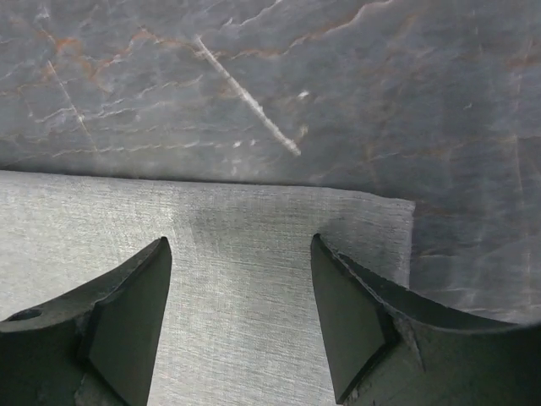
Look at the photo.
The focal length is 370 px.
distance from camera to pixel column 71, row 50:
0.180 metres
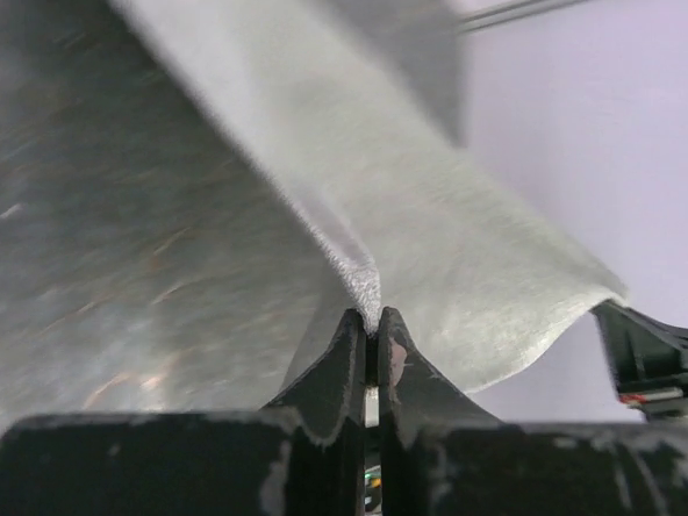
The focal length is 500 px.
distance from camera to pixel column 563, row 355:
0.831 metres
